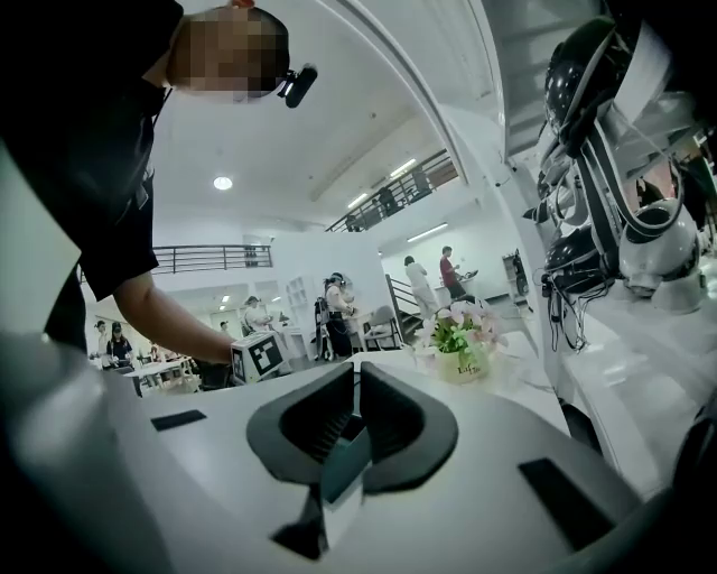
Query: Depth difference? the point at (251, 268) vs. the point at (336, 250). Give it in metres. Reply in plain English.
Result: 1.70 m more distance.
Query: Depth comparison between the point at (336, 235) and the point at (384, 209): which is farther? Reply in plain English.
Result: It's the point at (384, 209).
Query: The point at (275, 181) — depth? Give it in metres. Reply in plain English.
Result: About 4.76 m from the camera.
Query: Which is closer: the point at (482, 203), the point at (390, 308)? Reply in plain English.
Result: The point at (390, 308) is closer to the camera.
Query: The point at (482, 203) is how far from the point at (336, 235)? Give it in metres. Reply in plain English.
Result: They're about 3.80 m apart.
